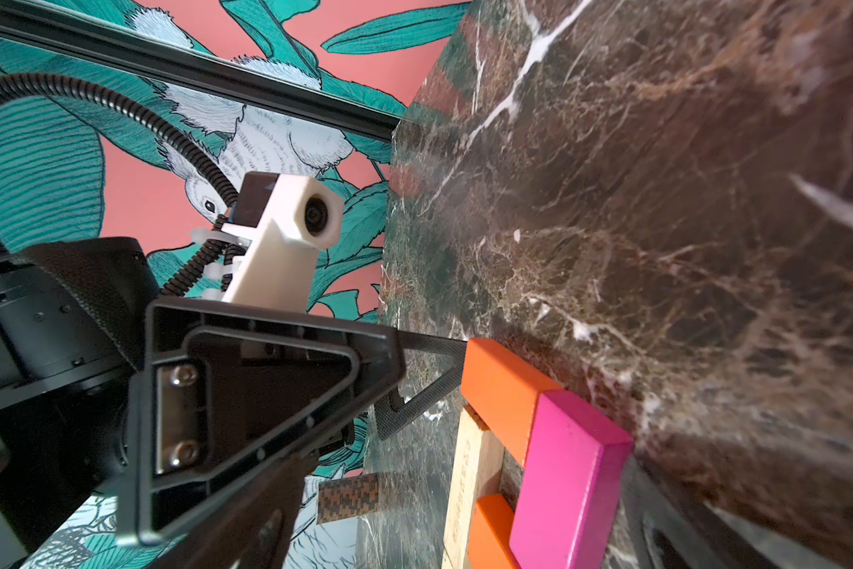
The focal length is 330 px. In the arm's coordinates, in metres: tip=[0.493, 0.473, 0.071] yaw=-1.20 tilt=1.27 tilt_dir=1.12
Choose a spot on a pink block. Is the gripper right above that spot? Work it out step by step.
Pink block: pixel (578, 445)
Where the gripper would land: (553, 464)
Error right in the image ≈ 0.012 m
Error up in the image ≈ 0.007 m
Image right, in the arm's axes = (cos(yaw), sin(yaw)) = (cos(-1.20), sin(-1.20)) = (0.362, -0.932)
Image up, in the arm's axes = (-sin(yaw), cos(yaw)) = (0.932, 0.362)
Move = error right · image right + error up · image up = 0.012 · (0.362, -0.932) + 0.007 · (0.932, 0.362) = (0.011, -0.009) m
Target = tip + move = (0.493, 0.473) + (0.011, -0.009) = (0.504, 0.464) m
Length of the move = √(0.011² + (-0.009)²) = 0.014 m
Lined up (within 0.02 m)? 0.014 < 0.02, so yes
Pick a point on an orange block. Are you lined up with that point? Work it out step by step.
Orange block: pixel (504, 387)
Where the gripper would land: (553, 464)
Error right in the image ≈ -0.026 m
Error up in the image ≈ 0.023 m
Image right, in the arm's axes = (cos(yaw), sin(yaw)) = (cos(-1.20), sin(-1.20)) = (0.362, -0.932)
Image up, in the arm's axes = (-sin(yaw), cos(yaw)) = (0.932, 0.362)
Move = error right · image right + error up · image up = -0.026 · (0.362, -0.932) + 0.023 · (0.932, 0.362) = (0.012, 0.033) m
Target = tip + move = (0.493, 0.473) + (0.012, 0.033) = (0.505, 0.506) m
Length of the move = √(0.012² + 0.033²) = 0.035 m
Lined up (within 0.02 m)? 0.035 ≥ 0.02, so no
